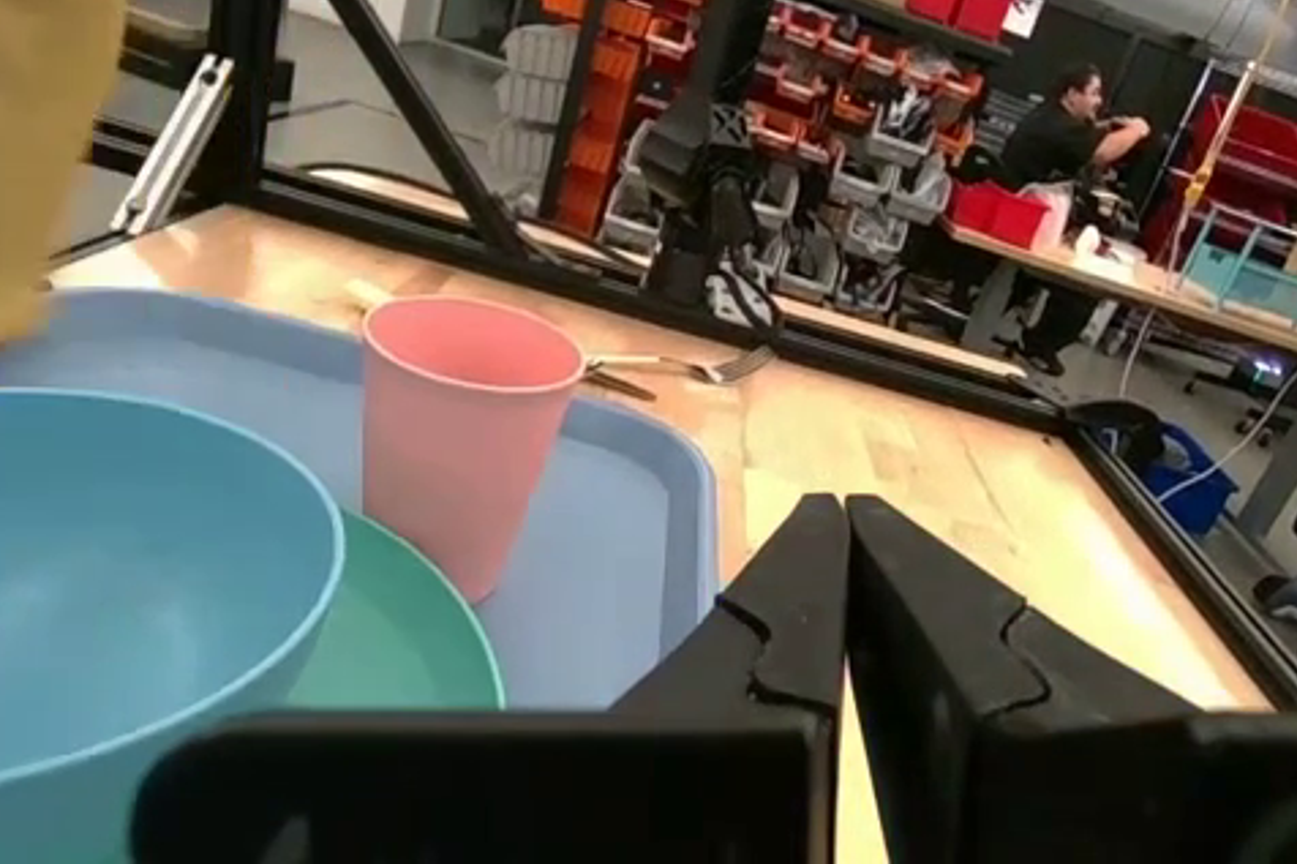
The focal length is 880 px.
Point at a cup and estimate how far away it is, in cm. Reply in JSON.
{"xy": [470, 491], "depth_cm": 31.3}
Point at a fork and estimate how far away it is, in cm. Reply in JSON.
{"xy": [731, 372], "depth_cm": 67.0}
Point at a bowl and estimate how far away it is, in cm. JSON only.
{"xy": [113, 541], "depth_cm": 26.6}
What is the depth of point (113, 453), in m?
0.261
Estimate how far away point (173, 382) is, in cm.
43.3
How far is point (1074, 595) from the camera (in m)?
0.536
